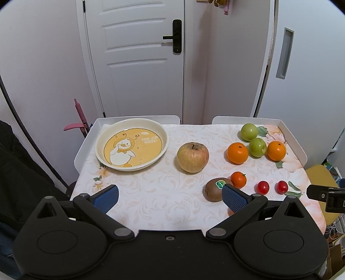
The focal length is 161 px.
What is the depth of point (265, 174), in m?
0.363
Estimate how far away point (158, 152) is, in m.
0.418
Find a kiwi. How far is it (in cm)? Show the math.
Pixel: (212, 189)
Edge pixels: (207, 200), (224, 177)
Span in the image = √((224 − 207)² + (200 − 177)²) = 29 px
Actual span ≈ 5.9 cm
Depth = focal length × actual span / span in the image = 161 × 5.9 / 29 = 32.8 cm
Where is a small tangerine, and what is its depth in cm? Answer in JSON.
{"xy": [237, 179], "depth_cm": 32.6}
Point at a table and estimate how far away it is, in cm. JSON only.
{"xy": [150, 189], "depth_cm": 34.4}
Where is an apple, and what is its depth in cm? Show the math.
Pixel: (192, 157)
Edge pixels: (176, 157), (209, 157)
Span in the image = 209 − 176 = 33 px
Actual span ≈ 7.2 cm
Depth = focal length × actual span / span in the image = 161 × 7.2 / 33 = 35.1 cm
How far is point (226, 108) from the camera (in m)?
0.843
